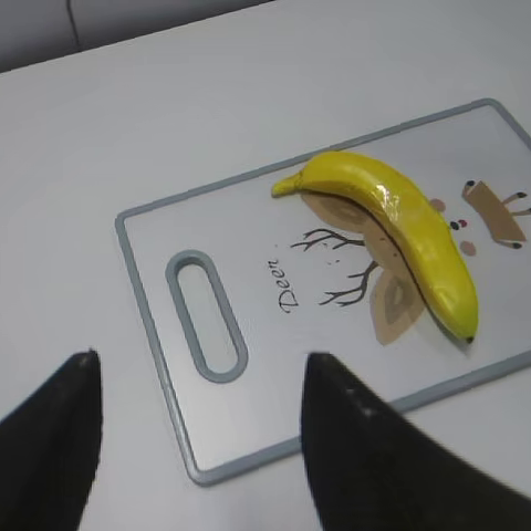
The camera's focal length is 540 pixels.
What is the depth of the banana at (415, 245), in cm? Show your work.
Real size ≈ 15.8 cm
Opposite edges: (308, 162), (475, 291)
Size in the image = √((475 - 308)² + (291 - 162)²) = 211 px
Distance = focal length · real size / size in the image = 540 · 15.8 / 211 = 40.4 cm
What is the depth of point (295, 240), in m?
0.444
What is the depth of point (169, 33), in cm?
59.0
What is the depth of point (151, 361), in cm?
41.4
